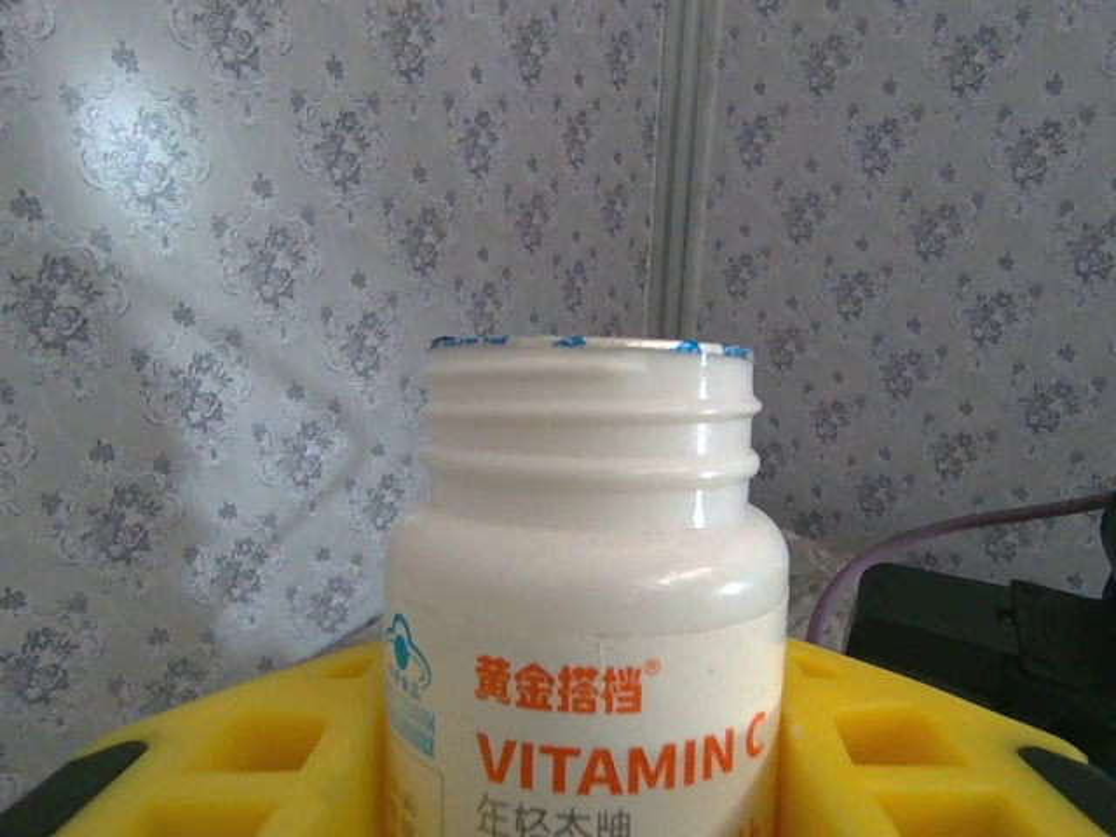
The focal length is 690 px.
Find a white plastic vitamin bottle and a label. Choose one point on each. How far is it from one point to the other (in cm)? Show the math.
White plastic vitamin bottle: at (586, 611), depth ≈ 5.7 cm
Label: at (525, 736), depth ≈ 5.8 cm
Offset in the image plane ≈ 1.2 cm
Depth offset = 5.8 − 5.7 = 0.1 cm
Straight-line distance = √(offset in the image plane² + depth offset²) = √(1.2² + 0.1²) = 1.2 cm
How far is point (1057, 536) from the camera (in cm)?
58.9
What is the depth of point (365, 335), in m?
0.485
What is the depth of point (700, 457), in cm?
6.2
